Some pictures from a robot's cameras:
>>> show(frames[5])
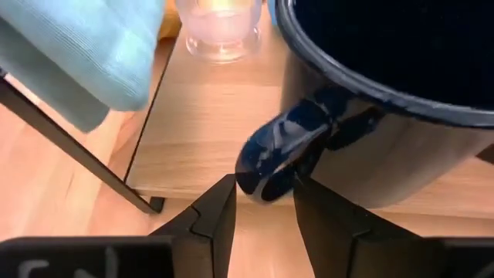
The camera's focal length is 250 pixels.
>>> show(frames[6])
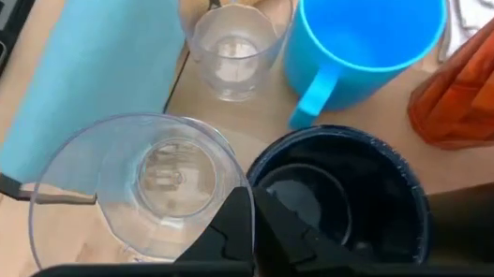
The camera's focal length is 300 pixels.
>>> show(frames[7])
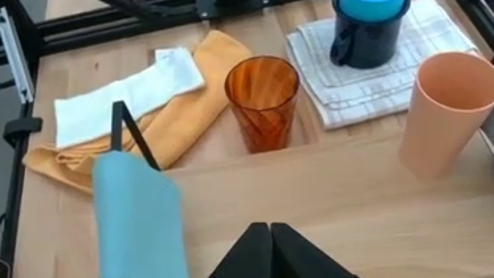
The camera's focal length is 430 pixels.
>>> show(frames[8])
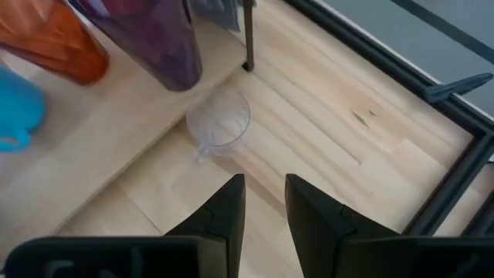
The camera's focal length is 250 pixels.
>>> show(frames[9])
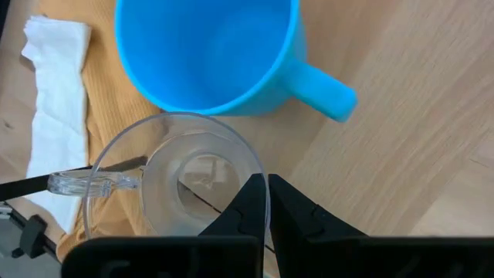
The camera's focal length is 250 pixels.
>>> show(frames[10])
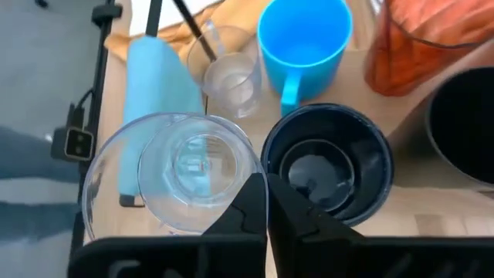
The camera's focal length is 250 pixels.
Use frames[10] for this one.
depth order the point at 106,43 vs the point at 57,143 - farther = point at 106,43
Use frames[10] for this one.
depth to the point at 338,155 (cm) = 25.8
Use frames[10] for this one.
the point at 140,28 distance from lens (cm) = 41.4
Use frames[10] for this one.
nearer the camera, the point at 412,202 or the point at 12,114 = point at 412,202
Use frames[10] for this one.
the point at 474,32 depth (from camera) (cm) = 19.0
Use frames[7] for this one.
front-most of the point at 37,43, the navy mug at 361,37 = navy mug at 361,37
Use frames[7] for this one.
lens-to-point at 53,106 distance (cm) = 68.7
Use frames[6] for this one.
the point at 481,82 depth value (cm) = 18.5
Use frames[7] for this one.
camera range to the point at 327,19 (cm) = 71.6
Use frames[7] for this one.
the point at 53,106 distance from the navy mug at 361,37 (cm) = 48.6
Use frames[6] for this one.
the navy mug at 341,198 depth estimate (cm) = 23.3
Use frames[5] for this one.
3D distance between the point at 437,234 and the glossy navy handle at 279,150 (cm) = 15.4
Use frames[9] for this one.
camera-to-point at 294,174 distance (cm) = 19.3
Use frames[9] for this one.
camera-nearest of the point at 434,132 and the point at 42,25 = point at 434,132
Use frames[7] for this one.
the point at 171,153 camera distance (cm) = 58.7
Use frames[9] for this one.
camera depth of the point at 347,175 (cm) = 18.0
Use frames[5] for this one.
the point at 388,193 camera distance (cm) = 11.8
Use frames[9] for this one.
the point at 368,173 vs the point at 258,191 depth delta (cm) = 9.1
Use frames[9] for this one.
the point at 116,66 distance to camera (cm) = 25.2
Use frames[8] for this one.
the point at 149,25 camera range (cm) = 20.0
